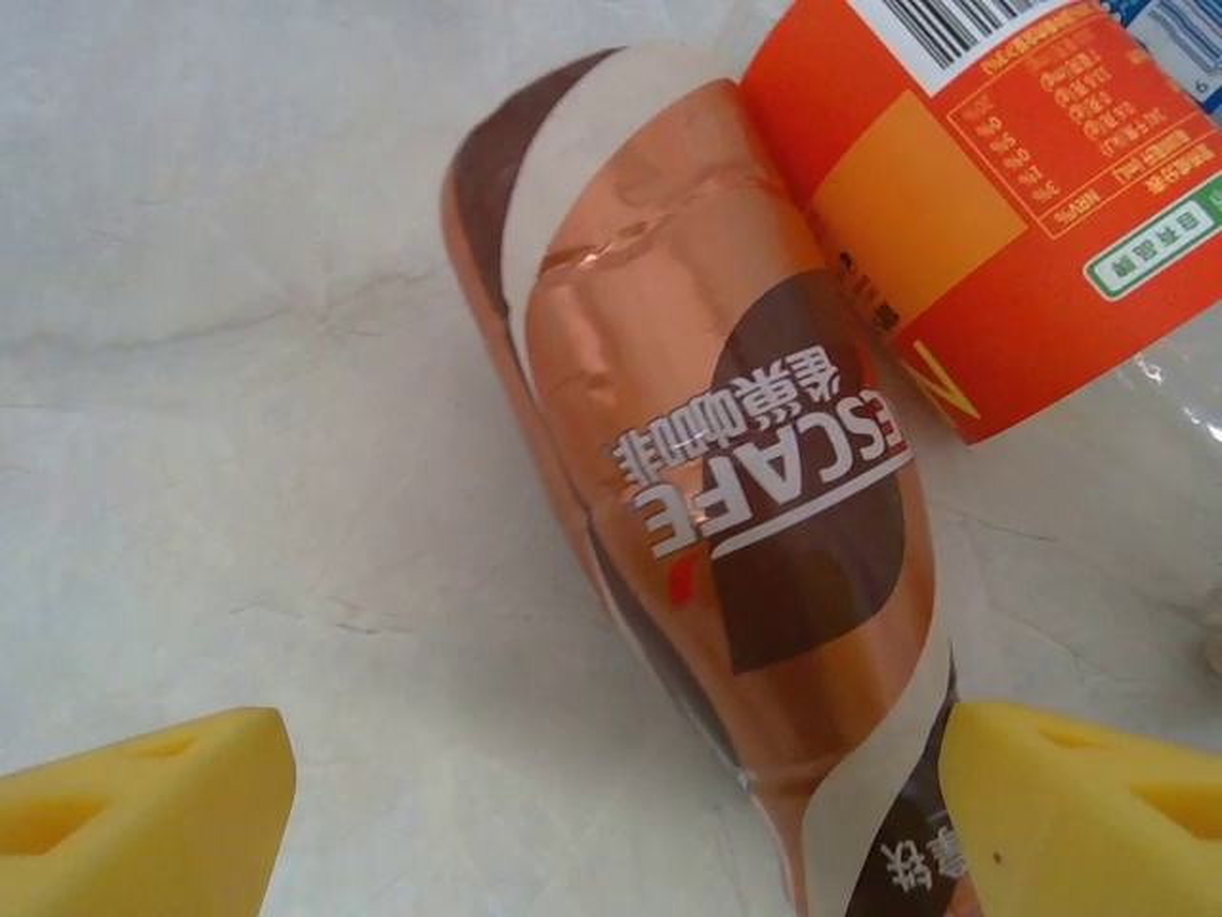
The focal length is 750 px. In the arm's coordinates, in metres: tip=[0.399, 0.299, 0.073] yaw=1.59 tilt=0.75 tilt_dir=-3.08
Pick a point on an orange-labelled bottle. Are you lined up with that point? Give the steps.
Orange-labelled bottle: at (974, 211)
Where the gripper would land, going straight down: (624, 723)
Error right in the image ~ 0.053 m
Error up in the image ~ 0.073 m
Image right, in the arm's axes = (cos(yaw), sin(yaw)) = (cos(1.59), sin(1.59)) = (-0.019, 1.000)
Image up, in the arm's axes = (-sin(yaw), cos(yaw)) = (-1.000, -0.019)
Move = error right * image right + error up * image up = 0.053 * (-0.019, 1.000) + 0.073 * (-1.000, -0.019) = (-0.074, 0.052) m
Target = tip + move = (0.399, 0.299) + (-0.074, 0.052) = (0.325, 0.351) m
Length of the move = sqrt((-0.074)**2 + 0.052**2) = 0.090 m
Lined up (within 0.02 m)? 0.090 >= 0.02, so no
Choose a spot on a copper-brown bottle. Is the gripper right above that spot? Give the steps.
Copper-brown bottle: at (726, 478)
Where the gripper would land, going straight down: (624, 723)
Error right in the image ~ 0.016 m
Error up in the image ~ 0.034 m
Image right, in the arm's axes = (cos(yaw), sin(yaw)) = (cos(1.59), sin(1.59)) = (-0.019, 1.000)
Image up, in the arm's axes = (-sin(yaw), cos(yaw)) = (-1.000, -0.019)
Move = error right * image right + error up * image up = 0.016 * (-0.019, 1.000) + 0.034 * (-1.000, -0.019) = (-0.034, 0.015) m
Target = tip + move = (0.399, 0.299) + (-0.034, 0.015) = (0.365, 0.314) m
Length of the move = sqrt((-0.034)**2 + 0.015**2) = 0.037 m
Lined up (within 0.02 m)? 0.037 >= 0.02, so no
